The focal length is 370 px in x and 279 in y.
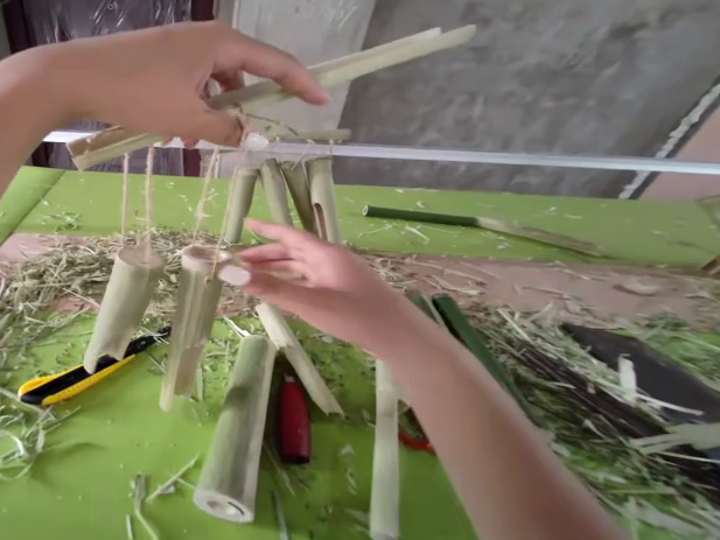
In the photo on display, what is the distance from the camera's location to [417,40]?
244 millimetres

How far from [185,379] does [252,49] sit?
0.357 metres

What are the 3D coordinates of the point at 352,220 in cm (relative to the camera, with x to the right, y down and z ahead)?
(-1.6, -17.1, 105.1)

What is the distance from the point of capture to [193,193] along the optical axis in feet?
3.126

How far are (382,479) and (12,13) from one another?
2348 millimetres

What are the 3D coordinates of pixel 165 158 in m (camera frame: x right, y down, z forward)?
(-1.009, -0.825, 1.819)

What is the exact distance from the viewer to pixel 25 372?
31.6cm

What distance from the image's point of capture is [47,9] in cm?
112.6

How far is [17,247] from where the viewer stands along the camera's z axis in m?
0.512

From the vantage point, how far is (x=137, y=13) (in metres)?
1.310

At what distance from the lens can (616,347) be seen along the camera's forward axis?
720 mm

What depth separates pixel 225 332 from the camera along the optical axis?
476mm

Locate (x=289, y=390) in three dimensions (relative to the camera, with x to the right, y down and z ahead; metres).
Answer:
(-0.071, 0.166, 0.412)

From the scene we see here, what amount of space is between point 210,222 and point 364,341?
64.3 cm

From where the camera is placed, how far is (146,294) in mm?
247
